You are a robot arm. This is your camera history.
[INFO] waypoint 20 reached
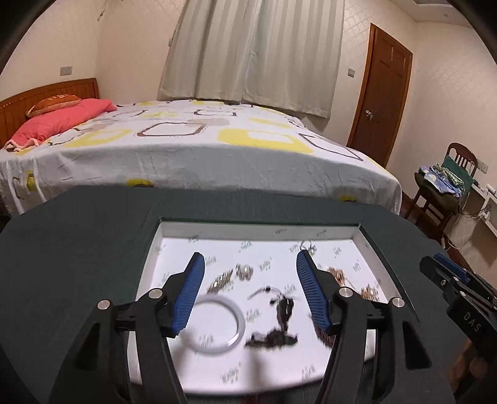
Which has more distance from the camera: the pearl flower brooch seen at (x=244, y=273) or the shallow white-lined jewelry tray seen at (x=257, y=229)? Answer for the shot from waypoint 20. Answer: shallow white-lined jewelry tray
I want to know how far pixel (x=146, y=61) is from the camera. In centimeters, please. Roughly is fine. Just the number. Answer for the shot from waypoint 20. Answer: 120
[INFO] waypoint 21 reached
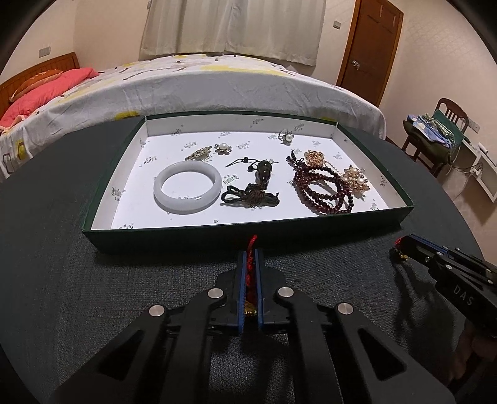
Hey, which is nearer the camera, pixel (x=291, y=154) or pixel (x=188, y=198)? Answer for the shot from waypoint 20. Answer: pixel (x=188, y=198)
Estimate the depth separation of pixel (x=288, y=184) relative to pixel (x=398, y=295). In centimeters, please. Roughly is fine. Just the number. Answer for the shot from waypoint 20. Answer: 28
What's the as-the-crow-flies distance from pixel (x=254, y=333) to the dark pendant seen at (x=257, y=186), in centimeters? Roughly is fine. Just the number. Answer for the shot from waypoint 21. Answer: 13
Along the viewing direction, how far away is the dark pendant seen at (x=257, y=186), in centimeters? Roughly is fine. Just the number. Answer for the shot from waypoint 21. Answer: 18
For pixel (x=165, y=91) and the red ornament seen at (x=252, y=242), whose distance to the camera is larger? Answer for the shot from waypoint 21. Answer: pixel (x=165, y=91)
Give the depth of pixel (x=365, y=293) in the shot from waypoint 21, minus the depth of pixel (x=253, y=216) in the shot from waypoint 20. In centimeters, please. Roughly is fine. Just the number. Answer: -23
